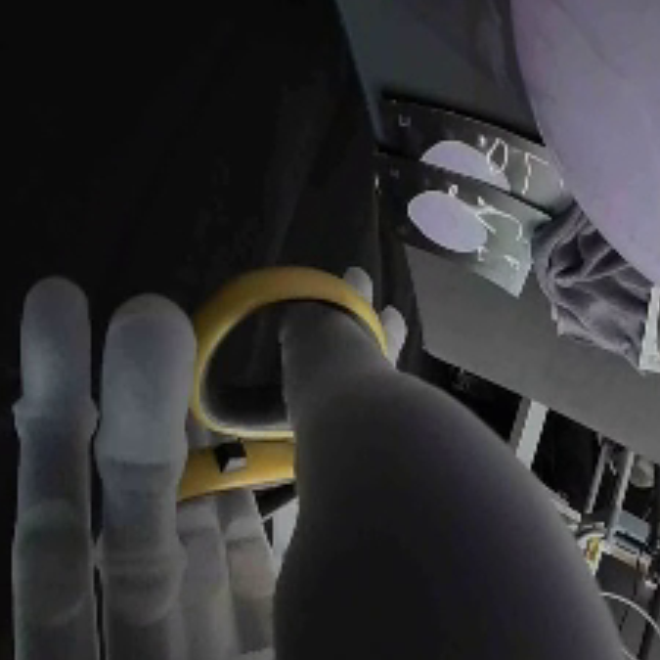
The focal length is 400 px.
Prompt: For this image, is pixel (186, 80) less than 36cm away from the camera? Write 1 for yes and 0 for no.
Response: 0

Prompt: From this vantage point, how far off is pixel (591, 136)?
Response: ~10.1cm

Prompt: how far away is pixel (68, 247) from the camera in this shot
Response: ~43.9cm

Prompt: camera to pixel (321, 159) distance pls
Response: ~90.1cm

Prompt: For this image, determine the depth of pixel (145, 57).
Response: ~47.1cm

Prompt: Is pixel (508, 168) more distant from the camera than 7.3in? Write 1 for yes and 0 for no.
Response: 1

